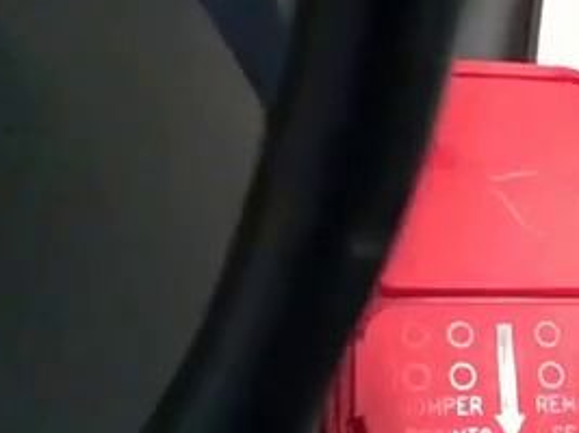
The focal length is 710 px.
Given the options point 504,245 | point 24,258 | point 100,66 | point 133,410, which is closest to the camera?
point 504,245

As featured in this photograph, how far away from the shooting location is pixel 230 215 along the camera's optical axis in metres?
0.273

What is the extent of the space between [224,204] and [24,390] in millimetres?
92

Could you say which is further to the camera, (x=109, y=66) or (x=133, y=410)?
(x=109, y=66)

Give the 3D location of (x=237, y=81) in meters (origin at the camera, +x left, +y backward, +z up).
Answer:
(0.020, -0.292, 0.055)

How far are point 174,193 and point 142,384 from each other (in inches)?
2.77

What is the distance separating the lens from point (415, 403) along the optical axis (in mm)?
87

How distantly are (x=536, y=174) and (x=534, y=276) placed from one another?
0.052 ft

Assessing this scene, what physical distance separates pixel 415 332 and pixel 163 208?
19.6 centimetres

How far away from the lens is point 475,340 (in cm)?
8.9

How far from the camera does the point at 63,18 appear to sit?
310mm

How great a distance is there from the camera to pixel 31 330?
0.266 m

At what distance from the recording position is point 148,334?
26.1cm

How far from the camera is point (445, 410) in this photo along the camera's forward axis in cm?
8.6

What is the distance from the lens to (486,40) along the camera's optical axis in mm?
287

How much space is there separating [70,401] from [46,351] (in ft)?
0.065

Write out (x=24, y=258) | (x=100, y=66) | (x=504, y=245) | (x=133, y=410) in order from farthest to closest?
(x=100, y=66) > (x=24, y=258) > (x=133, y=410) > (x=504, y=245)

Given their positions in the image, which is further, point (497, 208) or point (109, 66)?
point (109, 66)

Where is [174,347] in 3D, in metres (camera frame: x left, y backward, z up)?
(0.038, -0.258, -0.046)

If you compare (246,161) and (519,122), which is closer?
(519,122)

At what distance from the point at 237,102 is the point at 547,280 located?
0.696 feet

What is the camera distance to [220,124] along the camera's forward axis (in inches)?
11.26

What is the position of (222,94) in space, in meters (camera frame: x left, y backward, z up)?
(0.025, -0.290, 0.049)
